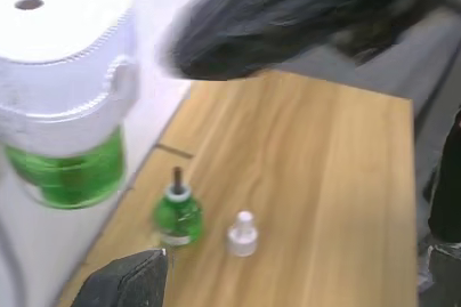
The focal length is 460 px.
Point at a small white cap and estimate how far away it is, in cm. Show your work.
Location: (242, 233)
Edge pixels: (227, 232), (258, 235)
Apparent size = √((258 - 227)² + (235 - 232)²) = 31 px
Real size ≈ 2.8 cm
Depth = focal length · real size / apparent size = 460 · 2.8 / 31 = 41.5 cm
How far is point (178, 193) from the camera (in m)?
0.377
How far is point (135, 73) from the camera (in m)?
0.152
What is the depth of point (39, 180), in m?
0.174
